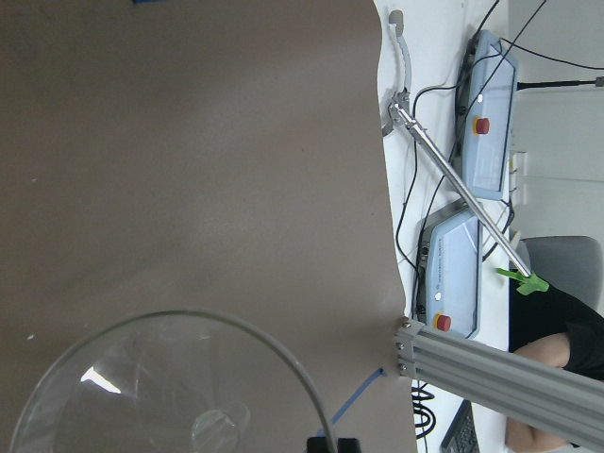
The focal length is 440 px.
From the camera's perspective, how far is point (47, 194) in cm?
23.6

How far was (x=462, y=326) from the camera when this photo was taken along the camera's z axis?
841 mm

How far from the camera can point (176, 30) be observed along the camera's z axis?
0.891 ft

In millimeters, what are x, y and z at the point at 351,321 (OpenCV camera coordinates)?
(51, 96, 452)

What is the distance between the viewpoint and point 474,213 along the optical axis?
833 millimetres

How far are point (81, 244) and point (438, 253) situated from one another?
0.606 meters

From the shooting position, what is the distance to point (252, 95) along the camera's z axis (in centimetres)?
31.9

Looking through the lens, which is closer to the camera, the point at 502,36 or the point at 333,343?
the point at 333,343

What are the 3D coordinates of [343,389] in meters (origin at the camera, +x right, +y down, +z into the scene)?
(0.044, 0.170, 0.463)

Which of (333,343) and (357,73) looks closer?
(357,73)

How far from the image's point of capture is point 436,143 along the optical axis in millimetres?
753

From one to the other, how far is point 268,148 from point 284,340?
163 millimetres

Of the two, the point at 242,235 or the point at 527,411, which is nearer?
the point at 242,235

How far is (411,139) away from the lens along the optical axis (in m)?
0.645

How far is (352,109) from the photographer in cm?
39.4

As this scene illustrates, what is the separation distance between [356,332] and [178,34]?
1.079 ft

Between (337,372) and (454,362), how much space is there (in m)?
0.158

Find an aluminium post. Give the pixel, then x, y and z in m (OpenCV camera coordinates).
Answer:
(491, 373), at (0.214, 0.164, 0.496)
